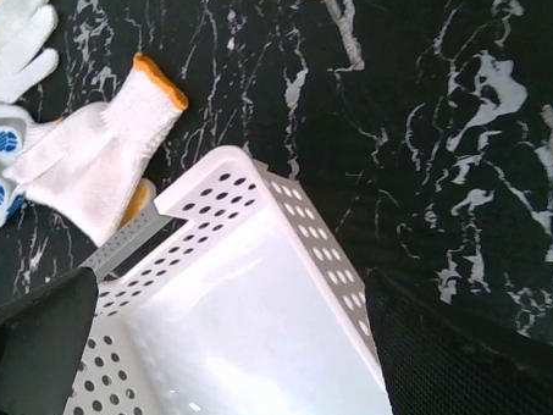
* **viewer distance to the spot at pixel (x=464, y=294) (cm):** 27.7
* **the spot at pixel (x=234, y=303) camera range (cm):** 33.8
* **Euclidean distance the spot at pixel (x=442, y=321) to the spot at pixel (x=471, y=165) (cm):** 20.2
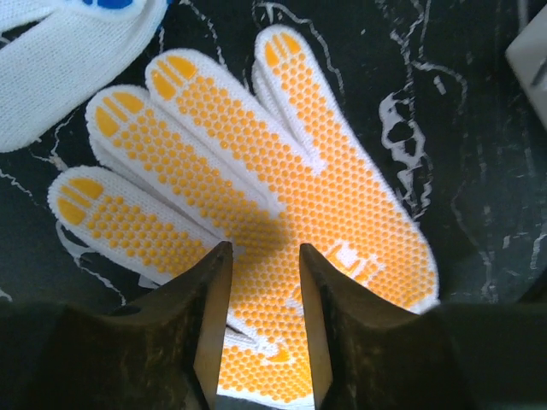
* **viewer distance to the spot at pixel (x=258, y=50) (cm):** 14.1
* **the spot at pixel (x=408, y=61) camera range (cm):** 17.8
* **Euclidean distance the spot at pixel (x=408, y=61) to the spot at pixel (x=405, y=43) (cm):** 0.9
